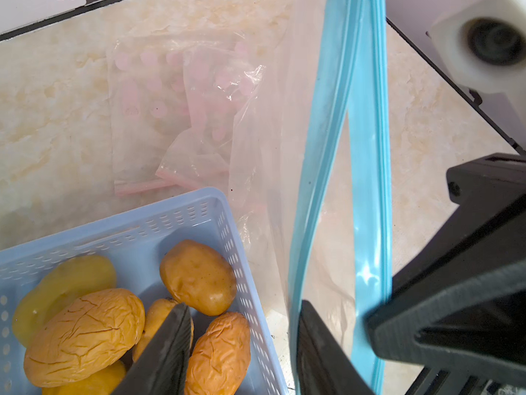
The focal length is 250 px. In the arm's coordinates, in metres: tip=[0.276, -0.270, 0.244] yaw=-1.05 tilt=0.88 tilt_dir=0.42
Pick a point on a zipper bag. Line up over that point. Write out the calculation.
Zipper bag: at (368, 164)
Going straight down, the gripper lands at: (217, 300)
Gap right in the image ~ 0.046 m
Gap up in the image ~ 0.050 m
Image right, in the arm's axes = (cos(yaw), sin(yaw)) = (cos(-1.05), sin(-1.05)) = (0.498, -0.867)
Image up, in the arm's axes = (-sin(yaw), cos(yaw)) = (0.867, 0.498)
Move = gap right * image right + gap up * image up = 0.046 * (0.498, -0.867) + 0.050 * (0.867, 0.498) = (0.066, -0.015) m
Goal = tip + move = (0.276, -0.270) + (0.066, -0.015) = (0.342, -0.285) m
Length of the move = sqrt(0.066**2 + (-0.015)**2) = 0.068 m
Already lined up (within 0.02 m)? 0.068 >= 0.02, so no
